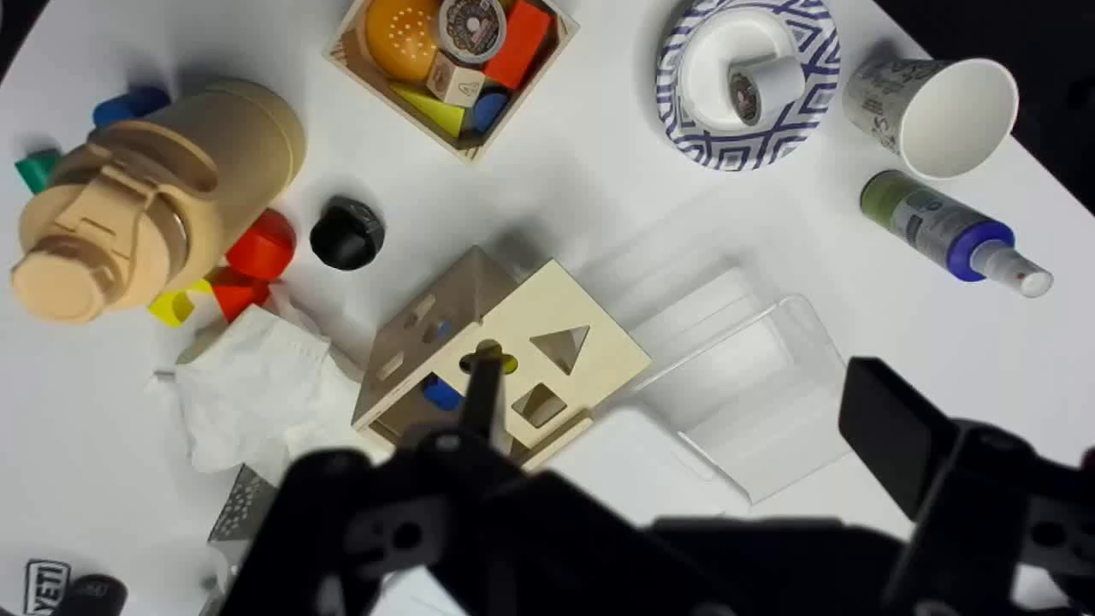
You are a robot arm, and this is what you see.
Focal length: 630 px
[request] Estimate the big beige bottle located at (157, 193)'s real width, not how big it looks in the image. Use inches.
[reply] ~3.9 in.
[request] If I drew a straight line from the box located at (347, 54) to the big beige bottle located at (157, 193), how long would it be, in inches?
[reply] ~7.1 in.
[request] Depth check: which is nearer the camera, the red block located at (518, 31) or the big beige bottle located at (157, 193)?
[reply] The big beige bottle.
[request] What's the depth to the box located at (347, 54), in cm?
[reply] ~45.8 cm.
